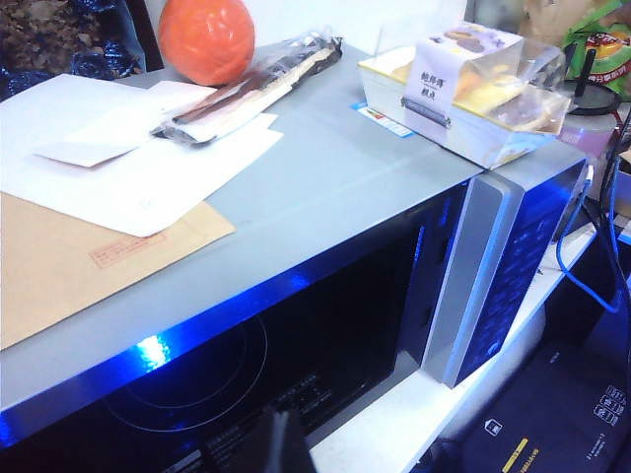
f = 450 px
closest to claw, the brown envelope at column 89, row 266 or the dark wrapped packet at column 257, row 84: The brown envelope.
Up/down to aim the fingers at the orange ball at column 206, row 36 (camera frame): Up.
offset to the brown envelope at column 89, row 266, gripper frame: Left: 10.5 centimetres, down: 3.8 centimetres, forward: 11.8 centimetres.
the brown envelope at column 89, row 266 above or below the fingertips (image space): Above.
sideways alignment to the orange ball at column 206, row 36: Left: 8.1 centimetres.
